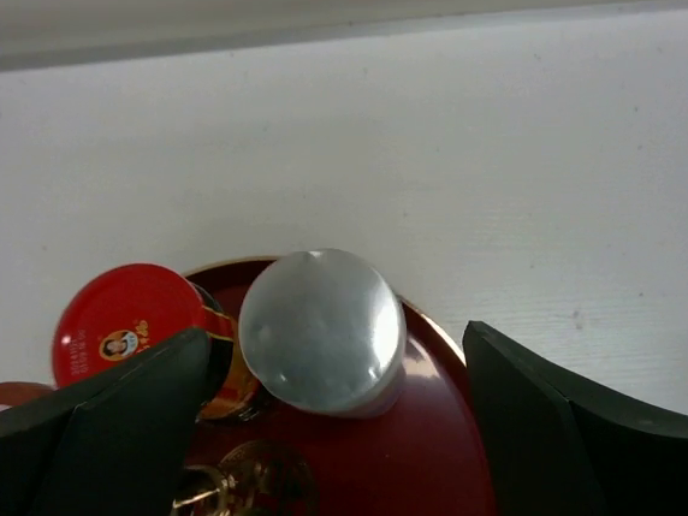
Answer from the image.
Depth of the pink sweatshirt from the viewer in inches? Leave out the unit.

Pink sweatshirt not visible.

Is distance camera to the surface at 470,100 smaller than 36 inches? Yes or no?

Yes.

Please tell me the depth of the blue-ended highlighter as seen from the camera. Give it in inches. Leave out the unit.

No blue-ended highlighter in view.

Point to a silver cap, then give the depth in inches.

322,331, 6 inches

How far from the surface at 579,39 is the surface at 188,194 in inches? Leave out the unit.

13

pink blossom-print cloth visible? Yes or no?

No.

Point to the red cap, then give the depth in inches.

125,324, 7 inches

